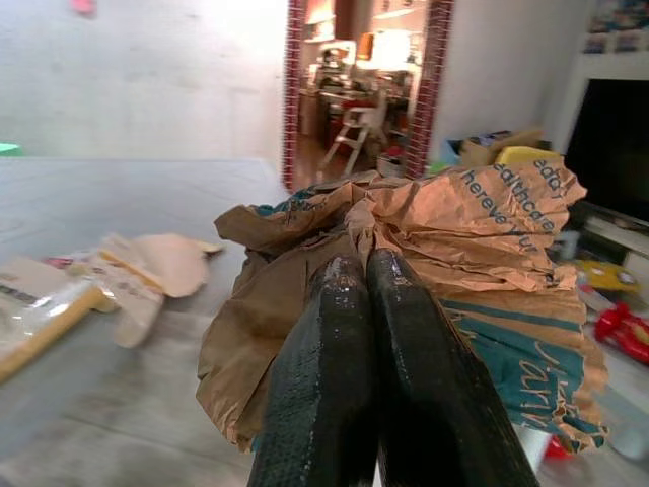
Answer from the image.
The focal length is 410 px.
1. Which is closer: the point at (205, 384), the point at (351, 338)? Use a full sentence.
Comparing the point at (205, 384) with the point at (351, 338), the nearer to the camera is the point at (351, 338).
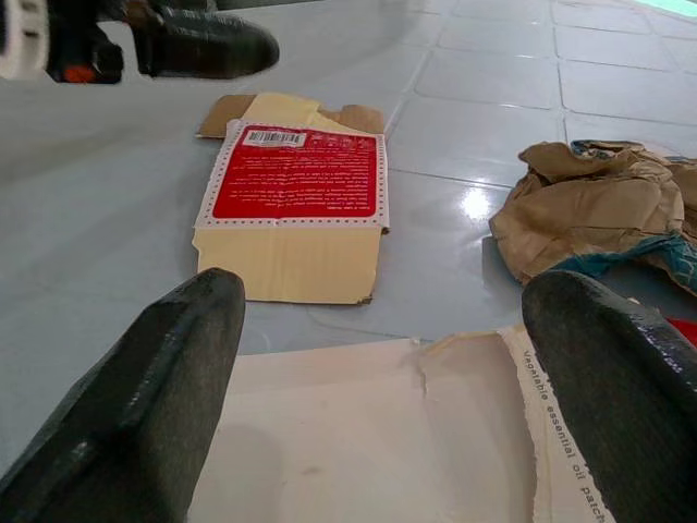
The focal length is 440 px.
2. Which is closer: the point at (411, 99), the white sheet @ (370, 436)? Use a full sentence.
Comparing the point at (411, 99) with the white sheet @ (370, 436), the nearer to the camera is the white sheet @ (370, 436).
